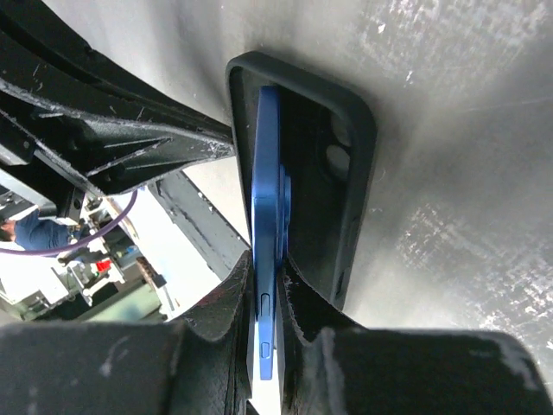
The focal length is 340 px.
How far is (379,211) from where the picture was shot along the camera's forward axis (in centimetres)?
13.6

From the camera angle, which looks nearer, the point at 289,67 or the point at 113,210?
the point at 289,67

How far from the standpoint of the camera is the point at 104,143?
0.569 feet

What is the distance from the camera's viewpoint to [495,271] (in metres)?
0.11

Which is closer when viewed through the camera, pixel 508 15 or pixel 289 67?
pixel 508 15

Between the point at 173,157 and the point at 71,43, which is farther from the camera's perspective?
the point at 173,157

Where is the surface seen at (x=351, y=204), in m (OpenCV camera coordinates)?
(0.029, -0.002, 0.130)

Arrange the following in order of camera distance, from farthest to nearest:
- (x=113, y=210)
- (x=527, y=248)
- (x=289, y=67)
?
(x=113, y=210), (x=289, y=67), (x=527, y=248)

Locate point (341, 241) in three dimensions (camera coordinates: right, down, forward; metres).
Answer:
(0.028, 0.013, 0.145)

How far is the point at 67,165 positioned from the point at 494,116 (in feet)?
0.58

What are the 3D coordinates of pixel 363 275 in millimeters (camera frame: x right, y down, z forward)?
(43, 32, 168)

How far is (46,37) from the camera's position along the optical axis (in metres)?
0.14

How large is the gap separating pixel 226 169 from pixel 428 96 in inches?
6.07

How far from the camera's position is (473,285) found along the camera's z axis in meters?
0.12

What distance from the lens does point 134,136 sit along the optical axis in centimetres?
17.1

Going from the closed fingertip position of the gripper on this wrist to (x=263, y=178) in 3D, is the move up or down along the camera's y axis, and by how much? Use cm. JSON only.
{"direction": "up", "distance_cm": 3.0}

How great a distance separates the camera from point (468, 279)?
118 mm

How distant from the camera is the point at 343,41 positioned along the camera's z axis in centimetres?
10.9

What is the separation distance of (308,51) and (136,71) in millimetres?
202

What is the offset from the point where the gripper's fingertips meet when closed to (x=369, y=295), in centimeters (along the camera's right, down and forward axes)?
(5.1, 2.3, 2.3)

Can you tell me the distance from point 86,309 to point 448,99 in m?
4.61

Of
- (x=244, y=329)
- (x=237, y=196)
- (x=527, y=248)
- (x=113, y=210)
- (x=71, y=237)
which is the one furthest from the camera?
(x=71, y=237)

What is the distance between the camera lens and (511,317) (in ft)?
0.37

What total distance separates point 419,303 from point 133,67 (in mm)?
269

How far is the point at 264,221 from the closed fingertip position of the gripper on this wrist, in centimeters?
4.9

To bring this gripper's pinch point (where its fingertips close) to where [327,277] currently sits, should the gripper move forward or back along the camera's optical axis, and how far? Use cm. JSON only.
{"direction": "forward", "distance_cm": 3.5}

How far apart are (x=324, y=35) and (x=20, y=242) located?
317.2 cm
